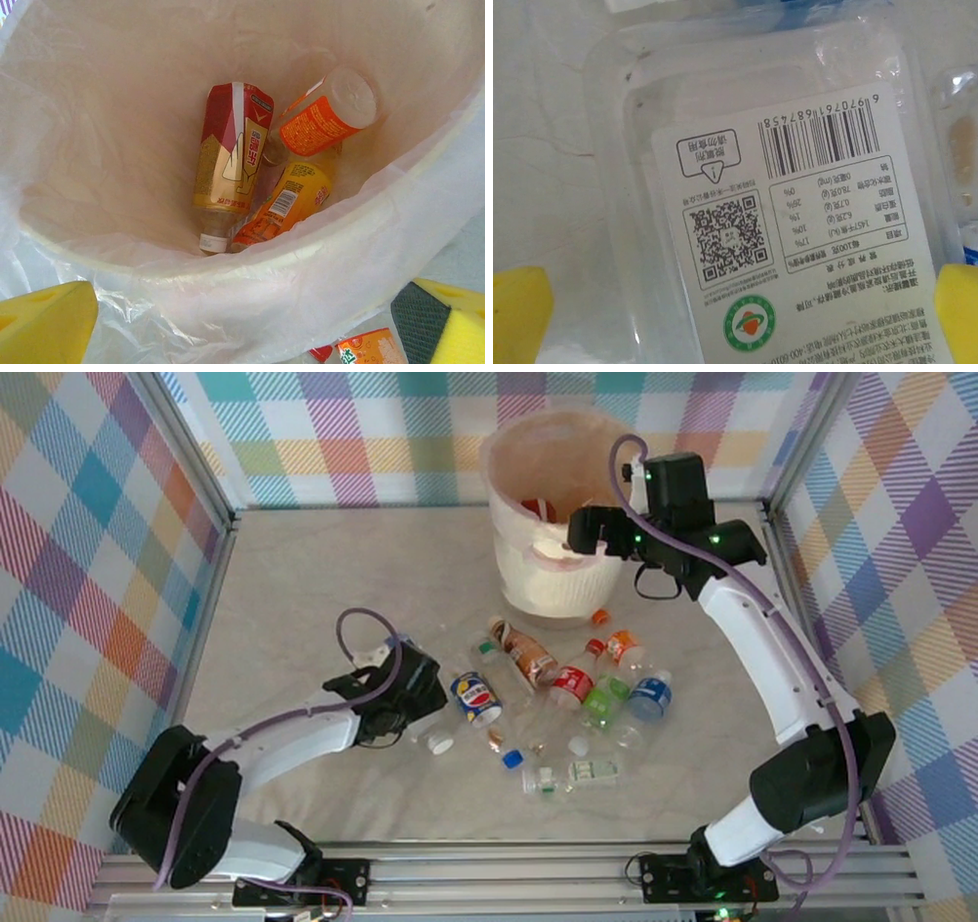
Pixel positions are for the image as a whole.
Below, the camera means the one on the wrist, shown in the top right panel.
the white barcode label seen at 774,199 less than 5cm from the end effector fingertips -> Yes
